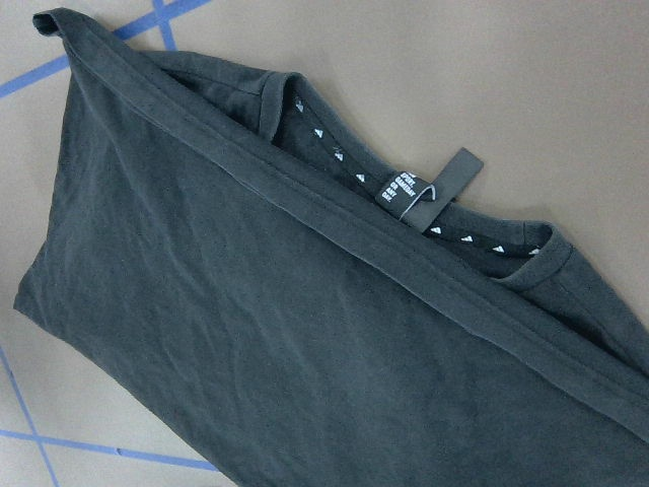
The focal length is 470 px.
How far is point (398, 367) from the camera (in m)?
0.330
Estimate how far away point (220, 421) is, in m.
0.429
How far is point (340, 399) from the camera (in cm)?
36.1
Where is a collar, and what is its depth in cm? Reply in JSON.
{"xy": [477, 249], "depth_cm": 28.6}
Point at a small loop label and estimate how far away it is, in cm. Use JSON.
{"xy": [426, 187], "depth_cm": 28.0}
